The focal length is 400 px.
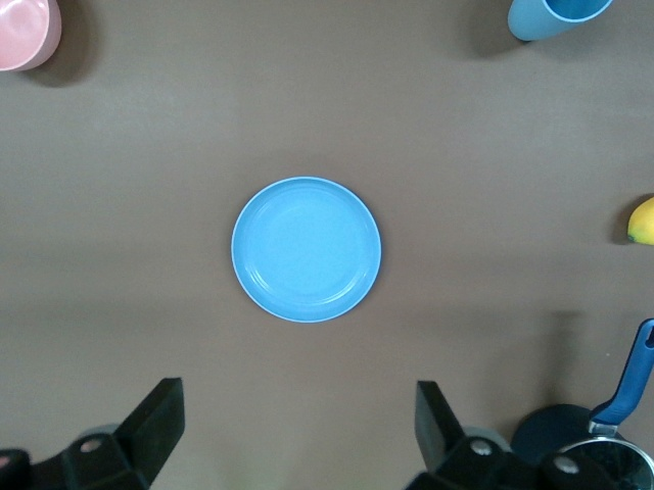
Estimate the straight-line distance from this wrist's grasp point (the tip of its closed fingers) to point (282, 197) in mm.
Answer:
383

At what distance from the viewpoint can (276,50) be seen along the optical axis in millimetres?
493

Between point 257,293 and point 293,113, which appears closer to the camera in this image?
point 293,113

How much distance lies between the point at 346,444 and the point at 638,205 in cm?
53.6

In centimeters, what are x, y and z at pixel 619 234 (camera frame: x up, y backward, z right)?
(1.7, -53.3, 39.5)

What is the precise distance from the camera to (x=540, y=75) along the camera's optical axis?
49.4cm

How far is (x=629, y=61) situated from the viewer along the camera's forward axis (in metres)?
0.489

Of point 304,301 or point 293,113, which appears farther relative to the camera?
point 304,301

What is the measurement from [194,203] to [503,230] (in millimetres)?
420

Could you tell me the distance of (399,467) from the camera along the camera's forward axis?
61.5 cm

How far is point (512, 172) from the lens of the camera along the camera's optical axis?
51.9 cm

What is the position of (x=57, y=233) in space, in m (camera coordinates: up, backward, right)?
(0.019, -0.546, -0.379)

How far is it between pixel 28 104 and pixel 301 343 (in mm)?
485

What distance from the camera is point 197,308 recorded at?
56.5 centimetres

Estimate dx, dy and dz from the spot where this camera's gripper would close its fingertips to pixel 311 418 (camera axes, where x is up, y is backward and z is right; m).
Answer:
(-0.201, -0.436, -0.017)

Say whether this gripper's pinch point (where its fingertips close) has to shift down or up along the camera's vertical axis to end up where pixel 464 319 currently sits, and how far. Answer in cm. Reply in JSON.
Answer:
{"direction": "down", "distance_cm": 4.3}

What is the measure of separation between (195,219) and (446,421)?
1.582ft

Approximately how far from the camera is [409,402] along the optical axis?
59.1 cm

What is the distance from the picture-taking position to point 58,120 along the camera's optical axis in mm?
514

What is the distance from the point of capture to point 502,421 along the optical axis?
1.954 ft

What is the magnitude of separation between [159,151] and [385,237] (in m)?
0.322

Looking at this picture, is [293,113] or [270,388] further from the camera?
[270,388]

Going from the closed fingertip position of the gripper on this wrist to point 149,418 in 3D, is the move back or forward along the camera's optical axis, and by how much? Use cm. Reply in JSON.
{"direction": "back", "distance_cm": 4.2}

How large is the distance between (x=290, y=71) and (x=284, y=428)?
1.677 ft

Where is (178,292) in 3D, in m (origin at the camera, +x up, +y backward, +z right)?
(-0.065, -0.561, -0.215)
